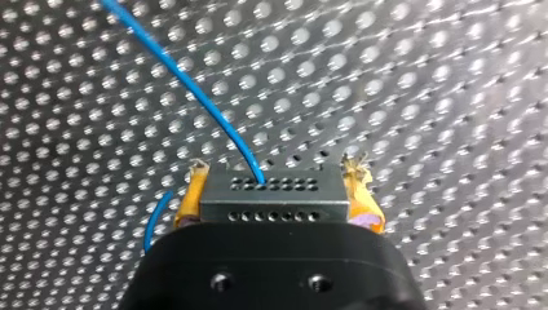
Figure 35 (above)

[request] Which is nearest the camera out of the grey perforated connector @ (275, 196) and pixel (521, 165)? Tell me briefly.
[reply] The grey perforated connector @ (275, 196) is closer.
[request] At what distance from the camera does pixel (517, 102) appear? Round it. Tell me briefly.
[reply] Pixel (517, 102) sits about 23 centimetres away.
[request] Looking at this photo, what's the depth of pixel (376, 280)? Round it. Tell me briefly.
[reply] That's 7 centimetres.
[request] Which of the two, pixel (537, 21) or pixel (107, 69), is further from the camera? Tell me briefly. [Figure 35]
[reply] pixel (107, 69)
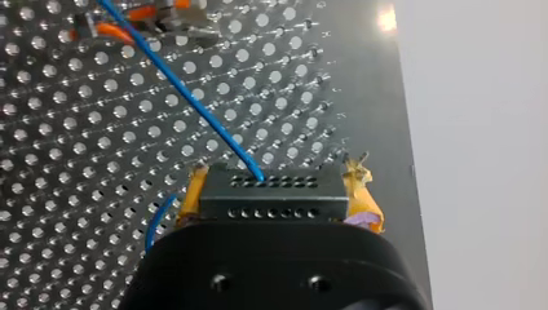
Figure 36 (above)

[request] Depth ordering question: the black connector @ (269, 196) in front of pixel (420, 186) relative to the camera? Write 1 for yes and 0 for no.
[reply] 1
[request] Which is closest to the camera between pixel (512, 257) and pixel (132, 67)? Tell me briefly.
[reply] Pixel (132, 67), I think.
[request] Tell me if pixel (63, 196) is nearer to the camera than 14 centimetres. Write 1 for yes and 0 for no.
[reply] 0
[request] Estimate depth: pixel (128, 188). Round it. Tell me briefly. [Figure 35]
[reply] 31 centimetres from the camera.
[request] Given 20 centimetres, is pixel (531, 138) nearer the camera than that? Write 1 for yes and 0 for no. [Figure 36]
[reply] 0
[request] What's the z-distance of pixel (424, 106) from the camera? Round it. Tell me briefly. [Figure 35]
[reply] 24 centimetres from the camera.
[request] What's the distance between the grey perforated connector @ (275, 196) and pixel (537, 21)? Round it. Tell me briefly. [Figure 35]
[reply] approx 20 centimetres
